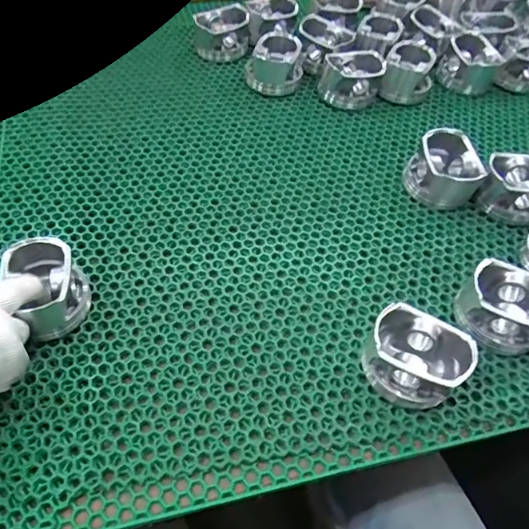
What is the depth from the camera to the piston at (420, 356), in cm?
37.7
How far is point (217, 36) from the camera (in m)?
0.63
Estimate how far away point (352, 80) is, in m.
0.58
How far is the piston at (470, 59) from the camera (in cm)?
62.7
